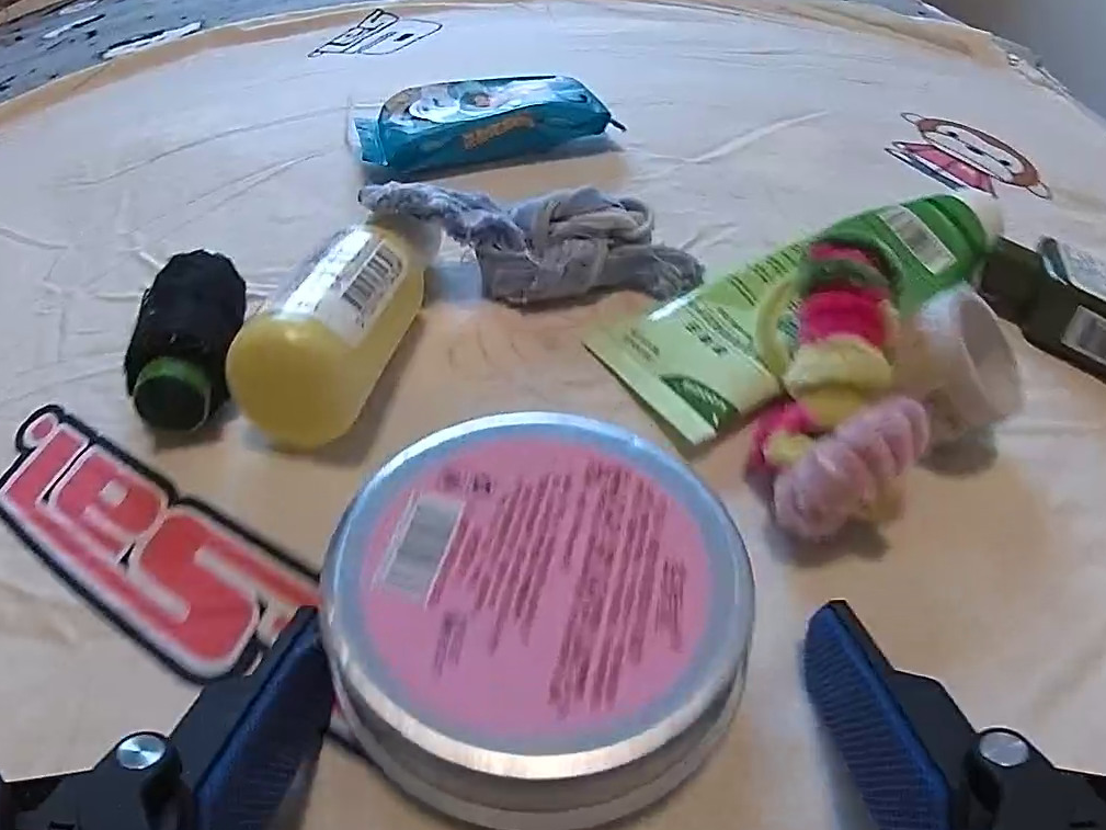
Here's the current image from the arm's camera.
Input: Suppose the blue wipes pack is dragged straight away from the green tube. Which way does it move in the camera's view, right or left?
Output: left
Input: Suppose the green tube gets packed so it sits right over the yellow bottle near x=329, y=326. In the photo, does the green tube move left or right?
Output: left
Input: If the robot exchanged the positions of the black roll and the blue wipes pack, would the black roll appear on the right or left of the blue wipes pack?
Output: right
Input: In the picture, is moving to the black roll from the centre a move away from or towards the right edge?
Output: away from
